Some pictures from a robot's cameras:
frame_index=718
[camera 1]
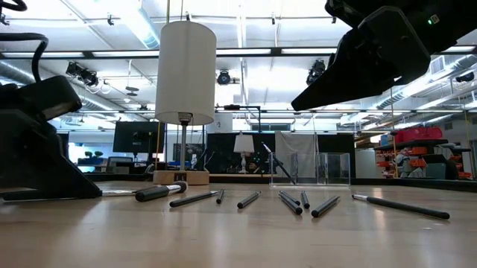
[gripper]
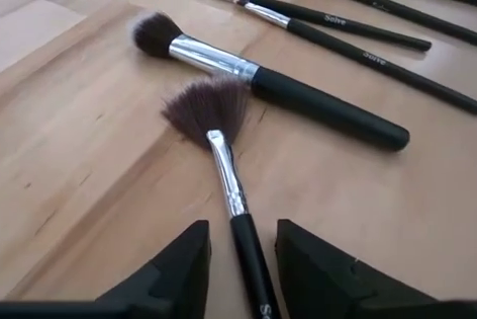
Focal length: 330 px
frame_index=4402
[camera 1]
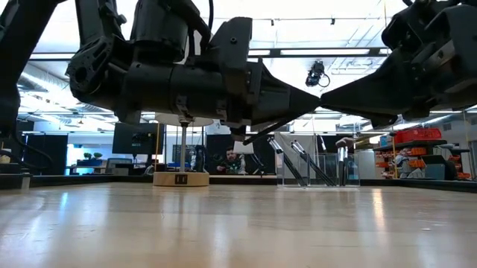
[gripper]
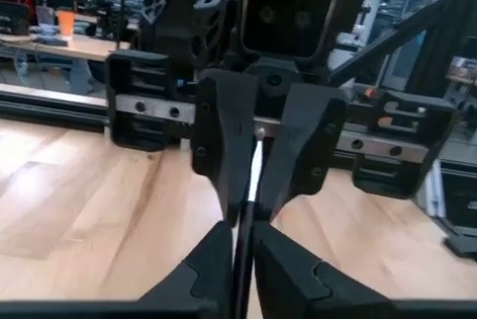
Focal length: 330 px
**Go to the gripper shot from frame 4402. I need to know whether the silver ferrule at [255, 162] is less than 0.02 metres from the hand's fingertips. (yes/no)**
No

